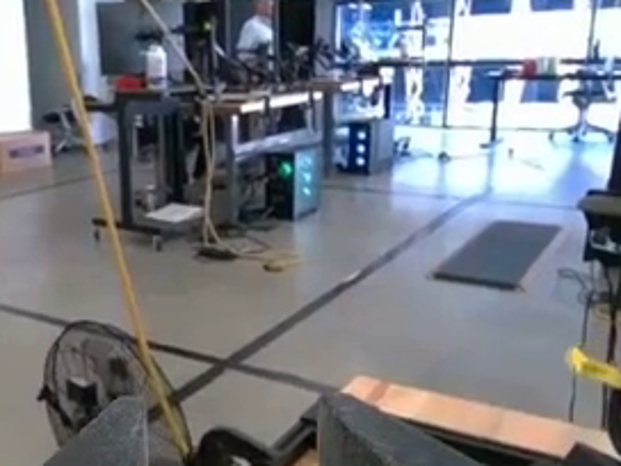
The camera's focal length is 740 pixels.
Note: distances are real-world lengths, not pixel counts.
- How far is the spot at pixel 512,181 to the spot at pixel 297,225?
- 1.93 meters.
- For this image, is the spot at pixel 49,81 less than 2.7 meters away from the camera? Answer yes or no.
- No.
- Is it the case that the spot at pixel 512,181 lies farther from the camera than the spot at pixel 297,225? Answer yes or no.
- Yes.
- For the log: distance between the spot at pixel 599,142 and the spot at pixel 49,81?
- 4.72 meters.
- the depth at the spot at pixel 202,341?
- 3.24 meters.
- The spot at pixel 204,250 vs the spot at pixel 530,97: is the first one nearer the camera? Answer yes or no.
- Yes.
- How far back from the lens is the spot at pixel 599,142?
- 6.22 meters.
